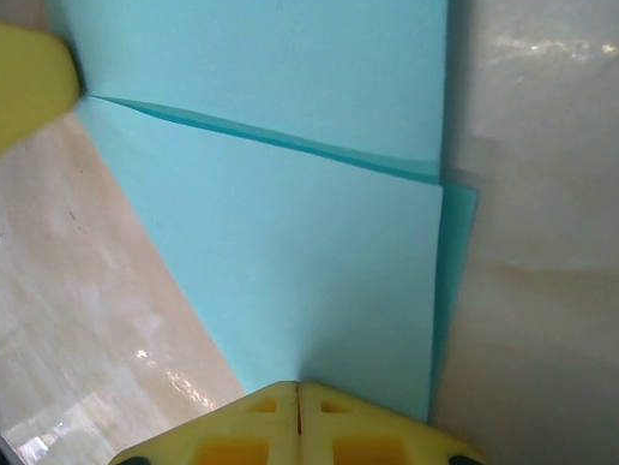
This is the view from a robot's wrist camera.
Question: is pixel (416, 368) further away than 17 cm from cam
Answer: no

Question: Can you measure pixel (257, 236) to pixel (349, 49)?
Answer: 3.7 cm

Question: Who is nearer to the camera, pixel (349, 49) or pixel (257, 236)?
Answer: pixel (349, 49)

